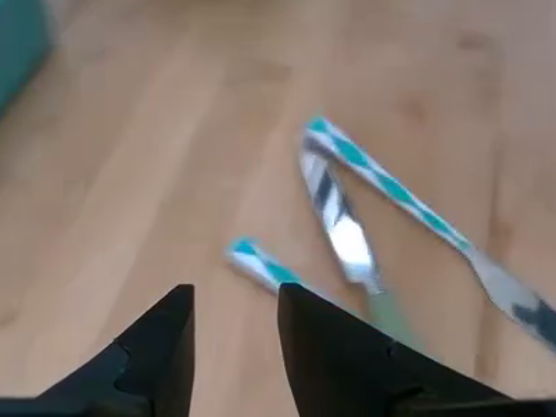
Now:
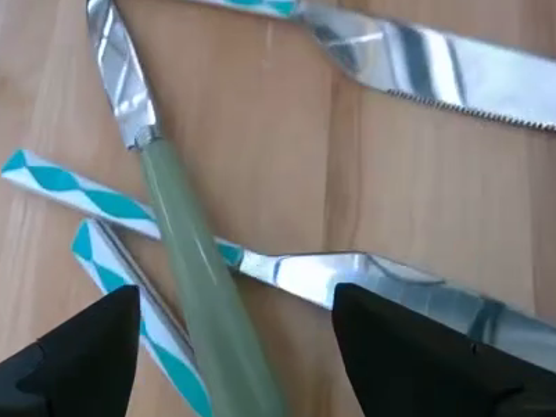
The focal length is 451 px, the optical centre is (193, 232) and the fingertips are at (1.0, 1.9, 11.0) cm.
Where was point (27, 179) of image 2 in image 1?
[257, 266]
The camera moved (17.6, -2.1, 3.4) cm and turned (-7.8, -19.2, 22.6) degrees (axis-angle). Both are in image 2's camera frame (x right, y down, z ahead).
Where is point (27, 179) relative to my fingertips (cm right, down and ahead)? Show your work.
Match in image 1: (257, 266)
Lens distortion: small
With the camera's turn undone = (257, 266) rotated by (7.8, 19.2, -22.6) degrees = (419, 143)
Parallax in x = 419 - 27 = 392 px
Pixels from centre = 419 - 193 = 226 px
Depth = (focal length * move right - pixels from centre * move ahead) / parallax = (451 * 17.6 - 226 * 3.4) / 392 = (7937.6 - 768.4) / 392 = 7169.2 / 392 = 18.3 cm
Right of the camera = (x - centre x) * depth / focal length = (27 - 193) * 18.3 / 451 = -6.7 cm
Down from the camera = (y - centre y) * depth / focal length = (179 - 232) * 18.3 / 451 = -2.2 cm
From the fingertips = (right, down, depth) - fingertips = (-6.7, -2.2, 18.3) - (1.0, 1.9, 11.0) = (-7.7, -4.1, 7.3) cm
Between the fingers? no
